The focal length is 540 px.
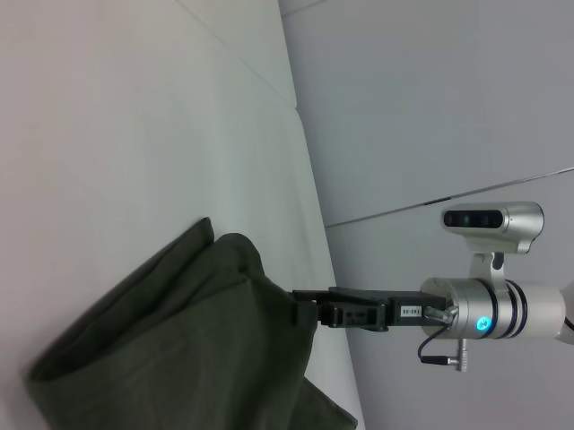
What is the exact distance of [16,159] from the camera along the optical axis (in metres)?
0.295

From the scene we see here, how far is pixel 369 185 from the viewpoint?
35.38 inches

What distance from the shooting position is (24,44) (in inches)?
12.72

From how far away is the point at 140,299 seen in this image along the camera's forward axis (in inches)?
14.20

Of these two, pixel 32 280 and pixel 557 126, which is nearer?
pixel 32 280

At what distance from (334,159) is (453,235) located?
0.755 ft

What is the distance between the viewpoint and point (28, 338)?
0.900 feet

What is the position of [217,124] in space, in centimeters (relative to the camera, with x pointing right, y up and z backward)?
(-6.6, 9.8, -57.1)

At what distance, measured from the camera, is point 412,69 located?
886mm

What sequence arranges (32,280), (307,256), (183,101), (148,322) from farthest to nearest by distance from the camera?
(307,256), (183,101), (148,322), (32,280)

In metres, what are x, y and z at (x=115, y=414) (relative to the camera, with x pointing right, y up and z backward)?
(-0.090, -0.106, -0.299)

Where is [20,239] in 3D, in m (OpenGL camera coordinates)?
(-0.134, -0.011, -0.284)

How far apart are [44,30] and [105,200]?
11.1cm

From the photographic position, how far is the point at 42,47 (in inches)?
13.28

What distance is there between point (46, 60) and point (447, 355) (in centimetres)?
71.0

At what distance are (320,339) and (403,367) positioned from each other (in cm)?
20.1

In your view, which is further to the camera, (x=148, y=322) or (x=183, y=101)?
(x=183, y=101)

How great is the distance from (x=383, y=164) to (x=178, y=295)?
0.571 metres

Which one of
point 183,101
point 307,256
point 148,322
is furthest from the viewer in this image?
point 307,256

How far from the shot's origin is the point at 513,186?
0.820 metres

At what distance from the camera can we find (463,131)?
0.851m

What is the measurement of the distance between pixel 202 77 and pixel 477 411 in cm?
62.4

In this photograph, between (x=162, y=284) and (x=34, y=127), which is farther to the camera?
(x=162, y=284)
